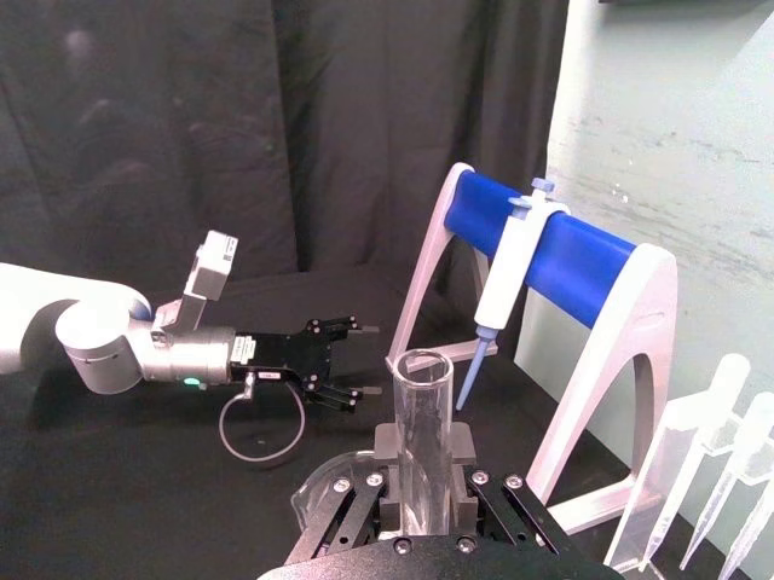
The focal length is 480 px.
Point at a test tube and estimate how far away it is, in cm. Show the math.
Position in the image: (423, 373)
Edges: (398, 442), (450, 442)
Size in the image = 450 - 398 = 52 px
Real size ≈ 1.5 cm
Depth = focal length × real size / size in the image = 480 × 1.5 / 52 = 13.8 cm
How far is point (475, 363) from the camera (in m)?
0.463
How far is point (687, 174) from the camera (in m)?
0.691
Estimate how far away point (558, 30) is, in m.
0.797
